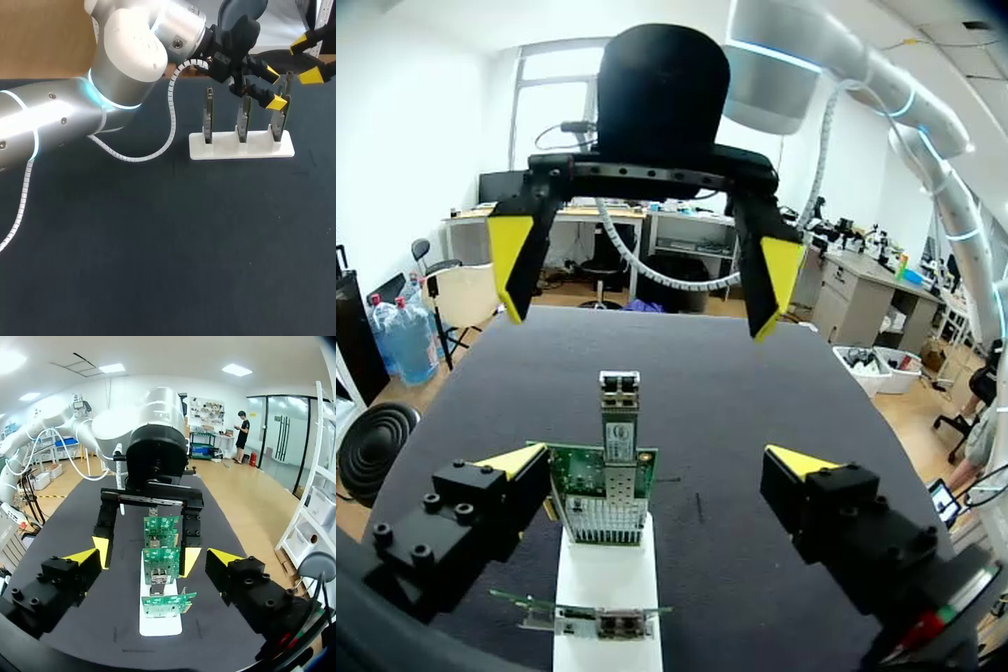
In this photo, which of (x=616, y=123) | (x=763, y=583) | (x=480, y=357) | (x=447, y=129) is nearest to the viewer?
(x=616, y=123)

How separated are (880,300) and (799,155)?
180.9 centimetres

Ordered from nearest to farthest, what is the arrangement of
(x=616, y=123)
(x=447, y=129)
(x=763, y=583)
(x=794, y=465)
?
(x=794, y=465) → (x=616, y=123) → (x=763, y=583) → (x=447, y=129)

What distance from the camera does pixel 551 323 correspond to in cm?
51.0

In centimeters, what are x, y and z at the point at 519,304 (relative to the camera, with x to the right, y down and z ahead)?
(-5.9, -1.2, 10.2)

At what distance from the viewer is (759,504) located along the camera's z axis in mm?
257

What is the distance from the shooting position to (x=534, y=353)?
0.424 meters

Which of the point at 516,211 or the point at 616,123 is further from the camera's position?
the point at 616,123

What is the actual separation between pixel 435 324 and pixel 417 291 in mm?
244

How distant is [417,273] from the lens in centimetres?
145.3

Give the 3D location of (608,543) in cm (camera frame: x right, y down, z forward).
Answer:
(-4.9, 16.8, 19.1)

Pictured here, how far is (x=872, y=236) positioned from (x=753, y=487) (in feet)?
9.787

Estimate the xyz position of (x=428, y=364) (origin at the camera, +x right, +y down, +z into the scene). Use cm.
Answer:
(-136.5, 15.5, 124.0)

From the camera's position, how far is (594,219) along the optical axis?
1.993 metres

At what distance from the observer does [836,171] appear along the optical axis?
2.334 metres

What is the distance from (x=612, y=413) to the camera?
4.73 inches

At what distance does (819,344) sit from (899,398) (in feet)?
5.921

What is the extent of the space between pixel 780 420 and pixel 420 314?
1695 mm

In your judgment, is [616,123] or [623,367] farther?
[623,367]

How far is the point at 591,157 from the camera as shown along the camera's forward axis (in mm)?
136

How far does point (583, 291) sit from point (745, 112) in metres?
2.477

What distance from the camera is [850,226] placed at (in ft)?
5.525

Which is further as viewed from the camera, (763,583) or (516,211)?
(763,583)
